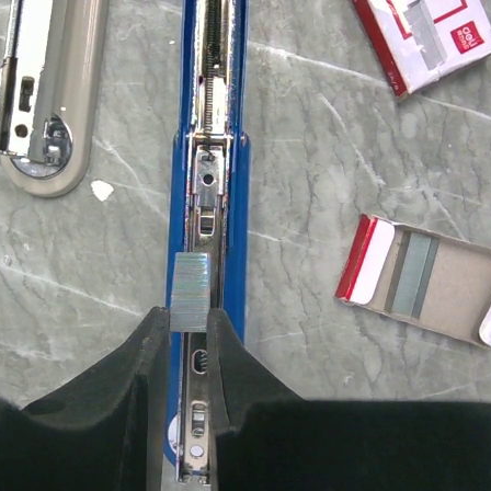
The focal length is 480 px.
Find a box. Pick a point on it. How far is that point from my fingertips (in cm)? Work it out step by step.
Where the fingertips would meet: pixel (187, 320), depth: about 14.9 cm
Box: pixel (444, 284), depth: about 20.3 cm
Forward = object depth - fingertip depth = 20.3 - 14.9 = 5.4 cm
Right of the fingertips: about 10.8 cm
Down from the fingertips: about -0.9 cm
Straight-line distance = sqrt(forward^2 + right^2 + down^2) = sqrt(5.4^2 + 10.8^2 + (-0.9)^2) = 12.1 cm
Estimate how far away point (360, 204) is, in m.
0.204
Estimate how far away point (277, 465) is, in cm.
3.1
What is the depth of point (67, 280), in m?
0.215
